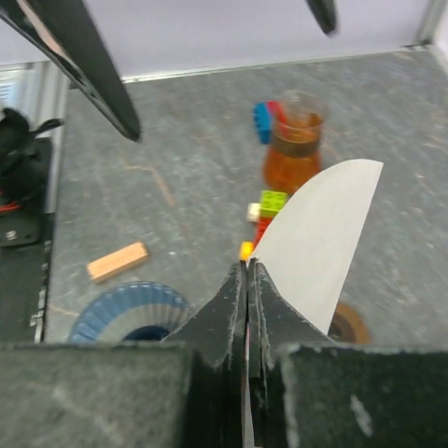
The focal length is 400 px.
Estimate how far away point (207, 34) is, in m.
0.772
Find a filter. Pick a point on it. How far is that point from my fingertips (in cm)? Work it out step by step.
Where the fingertips would meet: at (248, 270), depth ≈ 15.0 cm
Filter: at (140, 310), depth ≈ 33.2 cm
Forward = object depth - fingertip depth = 33.2 - 15.0 = 18.2 cm
Right of the fingertips ≈ -9.1 cm
Down from the fingertips ≈ 5.3 cm
Total distance = sqrt(forward^2 + right^2 + down^2) = sqrt(18.2^2 + (-9.1)^2 + 5.3^2) = 21.0 cm
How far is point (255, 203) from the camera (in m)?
0.594
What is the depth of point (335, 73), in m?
0.756
